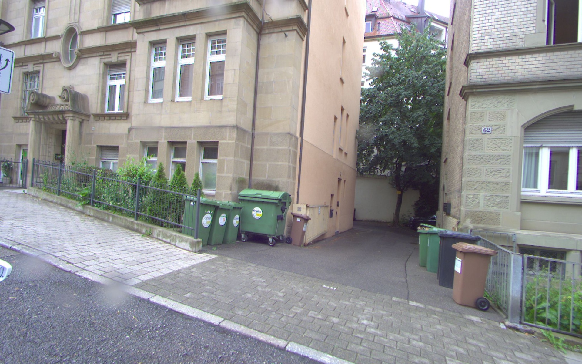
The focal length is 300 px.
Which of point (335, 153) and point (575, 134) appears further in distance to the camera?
point (335, 153)

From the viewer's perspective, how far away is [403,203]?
85.5 ft

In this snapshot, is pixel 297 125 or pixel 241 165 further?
pixel 297 125

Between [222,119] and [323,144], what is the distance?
5.13 metres

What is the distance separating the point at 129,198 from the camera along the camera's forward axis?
7.93m

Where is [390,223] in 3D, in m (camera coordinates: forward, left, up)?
(25.49, -8.38, -2.73)

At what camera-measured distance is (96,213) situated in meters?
7.95

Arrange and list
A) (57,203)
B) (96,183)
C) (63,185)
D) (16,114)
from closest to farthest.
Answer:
1. (96,183)
2. (57,203)
3. (63,185)
4. (16,114)

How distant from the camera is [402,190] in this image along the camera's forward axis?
2251 centimetres

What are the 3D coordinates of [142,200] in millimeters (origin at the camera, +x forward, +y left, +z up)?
(7515, 3769, -261)

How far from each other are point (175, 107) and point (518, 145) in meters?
9.29

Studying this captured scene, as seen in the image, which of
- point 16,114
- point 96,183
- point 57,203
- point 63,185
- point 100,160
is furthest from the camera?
point 16,114

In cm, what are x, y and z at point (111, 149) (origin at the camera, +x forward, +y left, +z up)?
(1169, 707, 151)

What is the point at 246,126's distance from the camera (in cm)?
905

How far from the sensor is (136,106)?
32.3ft

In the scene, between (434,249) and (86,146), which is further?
(86,146)

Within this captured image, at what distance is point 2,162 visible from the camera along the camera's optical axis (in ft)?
45.4

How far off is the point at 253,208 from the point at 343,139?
366 inches

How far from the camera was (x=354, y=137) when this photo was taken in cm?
1898

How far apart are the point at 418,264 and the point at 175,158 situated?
7.84 metres

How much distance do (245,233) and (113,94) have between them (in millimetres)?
8939

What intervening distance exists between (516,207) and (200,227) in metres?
7.21

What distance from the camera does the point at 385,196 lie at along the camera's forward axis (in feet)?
87.4
